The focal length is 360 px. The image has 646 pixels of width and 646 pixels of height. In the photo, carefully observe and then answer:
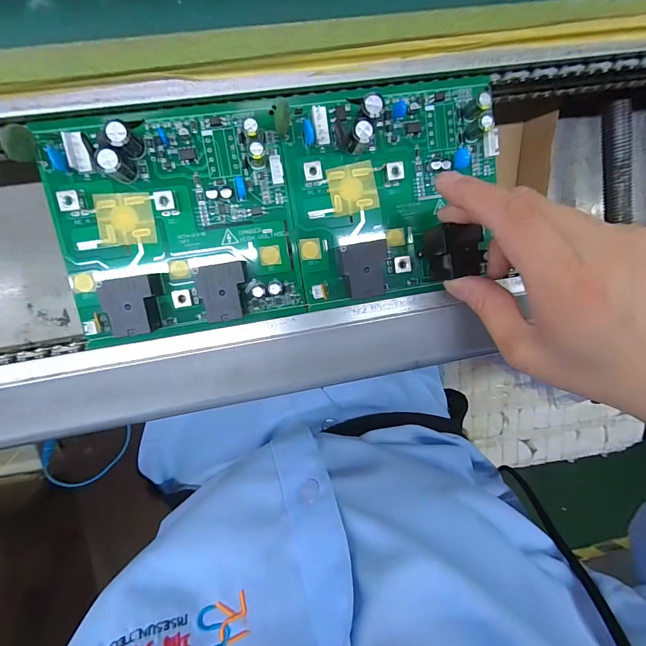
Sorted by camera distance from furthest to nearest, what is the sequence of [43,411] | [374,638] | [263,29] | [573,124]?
[573,124] > [43,411] > [263,29] > [374,638]

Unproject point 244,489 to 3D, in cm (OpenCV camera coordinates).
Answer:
(-4.6, 9.7, 21.0)

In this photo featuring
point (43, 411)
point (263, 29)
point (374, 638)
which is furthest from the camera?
point (43, 411)

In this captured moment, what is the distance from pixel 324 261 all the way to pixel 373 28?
0.12 metres

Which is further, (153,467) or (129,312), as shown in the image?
(153,467)

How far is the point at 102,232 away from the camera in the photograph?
202 millimetres

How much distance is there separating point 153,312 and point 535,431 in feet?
2.88

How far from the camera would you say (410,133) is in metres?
0.21

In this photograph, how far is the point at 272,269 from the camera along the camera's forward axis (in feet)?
0.71

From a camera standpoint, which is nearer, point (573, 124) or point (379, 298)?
point (379, 298)

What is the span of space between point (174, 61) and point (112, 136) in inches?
1.94

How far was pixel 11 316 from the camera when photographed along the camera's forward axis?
0.30 meters

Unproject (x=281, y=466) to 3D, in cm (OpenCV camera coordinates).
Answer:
(-2.6, 8.9, 22.1)

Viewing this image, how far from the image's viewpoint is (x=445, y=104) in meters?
0.21

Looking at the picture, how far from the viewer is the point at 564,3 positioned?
0.20 metres

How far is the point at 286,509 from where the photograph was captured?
0.20m

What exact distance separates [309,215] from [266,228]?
2.7 centimetres

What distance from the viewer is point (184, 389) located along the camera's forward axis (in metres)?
0.21

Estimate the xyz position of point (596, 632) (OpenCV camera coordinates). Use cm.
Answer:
(13.1, 14.8, 17.1)

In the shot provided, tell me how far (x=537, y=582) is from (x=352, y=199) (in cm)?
22.4

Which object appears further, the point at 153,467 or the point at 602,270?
the point at 153,467

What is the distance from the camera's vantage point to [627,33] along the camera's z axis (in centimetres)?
21.3

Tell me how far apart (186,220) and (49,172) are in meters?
0.07
